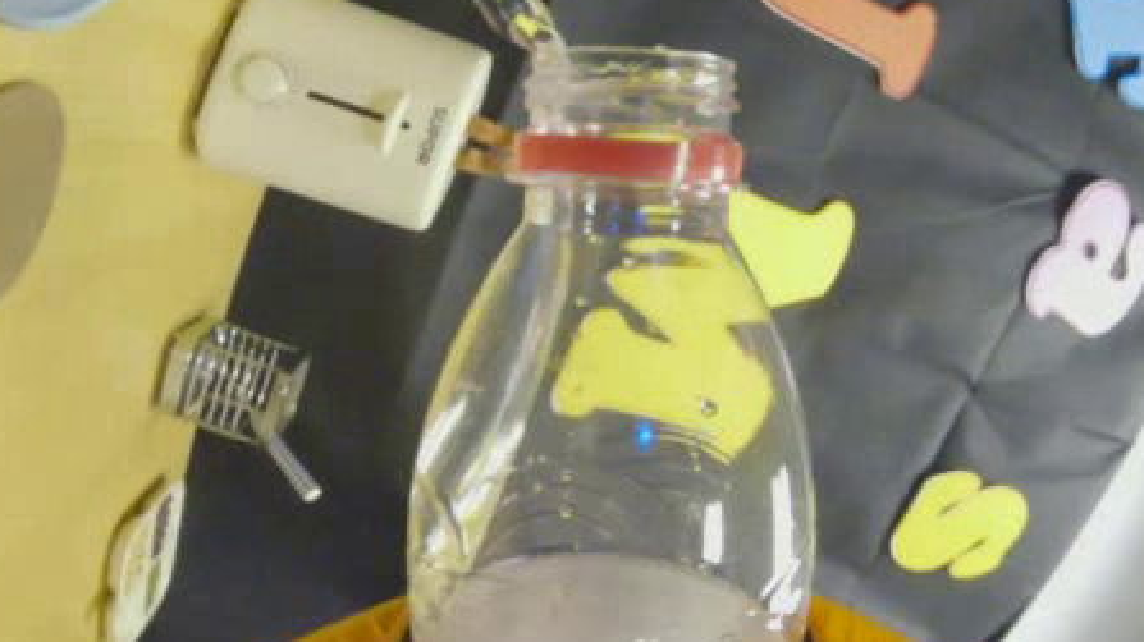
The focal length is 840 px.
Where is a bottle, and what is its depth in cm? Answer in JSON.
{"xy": [607, 500], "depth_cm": 10.1}
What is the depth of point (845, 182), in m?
0.96
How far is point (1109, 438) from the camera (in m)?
1.22
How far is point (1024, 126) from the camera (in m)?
1.00
